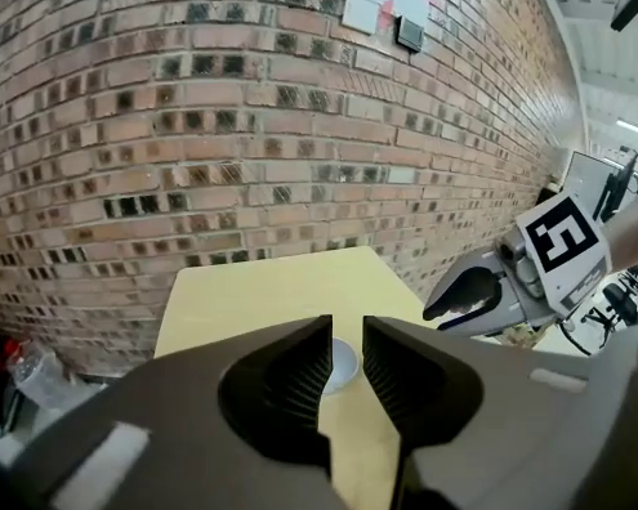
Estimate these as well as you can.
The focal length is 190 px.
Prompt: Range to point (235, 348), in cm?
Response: 7

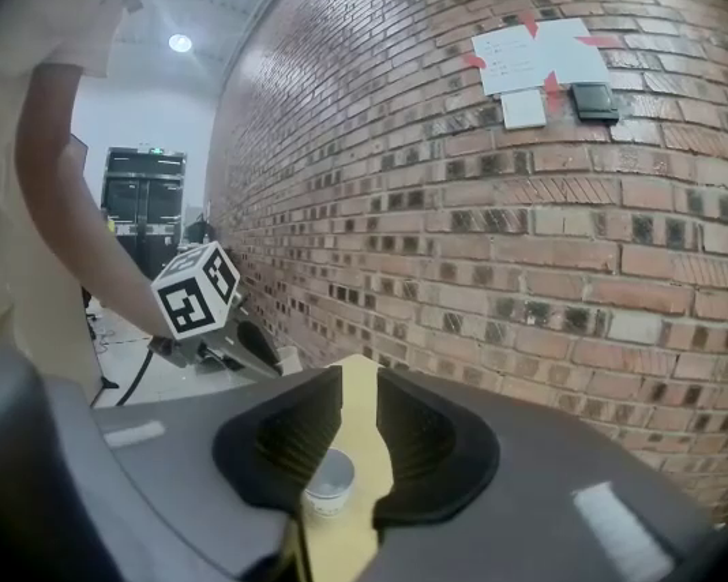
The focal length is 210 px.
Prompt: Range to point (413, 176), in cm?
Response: 48

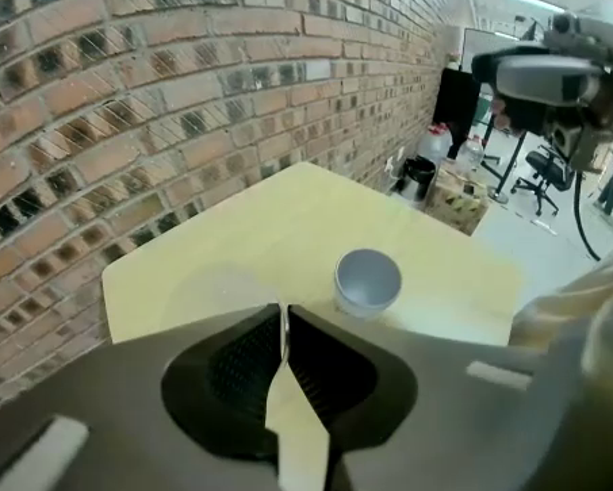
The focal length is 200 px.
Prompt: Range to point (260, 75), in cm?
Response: 34

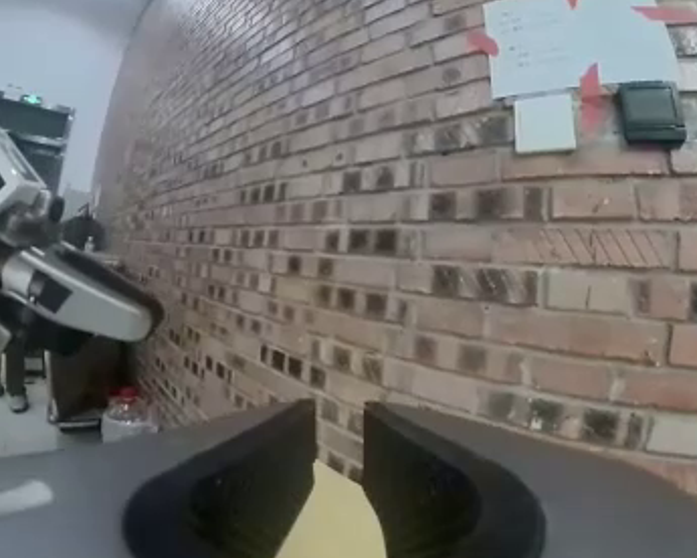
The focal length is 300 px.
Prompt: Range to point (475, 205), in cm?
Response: 45

